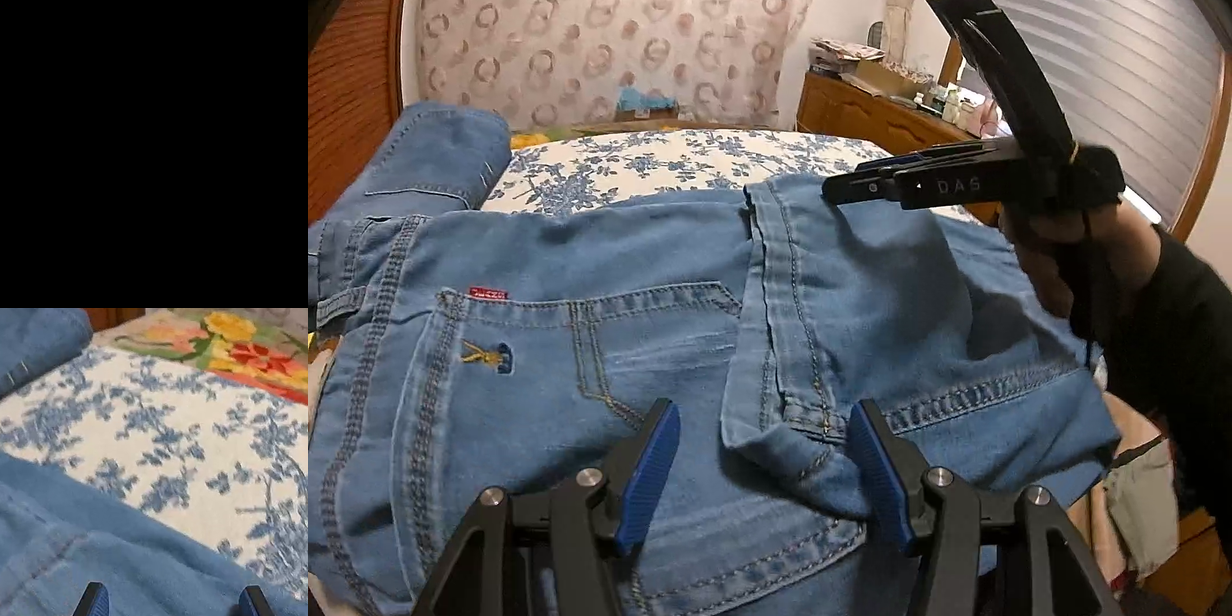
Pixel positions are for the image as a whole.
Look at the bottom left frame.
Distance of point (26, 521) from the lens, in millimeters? It's roughly 174 millimeters from the lens.
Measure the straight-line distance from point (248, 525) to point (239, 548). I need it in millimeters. Somewhere around 18 millimeters.
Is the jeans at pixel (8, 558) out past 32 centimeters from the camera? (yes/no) No
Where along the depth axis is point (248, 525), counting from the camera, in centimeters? I'd say 20.3 centimeters.
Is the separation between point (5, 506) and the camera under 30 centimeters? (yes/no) Yes
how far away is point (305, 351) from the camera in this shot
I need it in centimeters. It's roughly 106.9 centimeters from the lens.
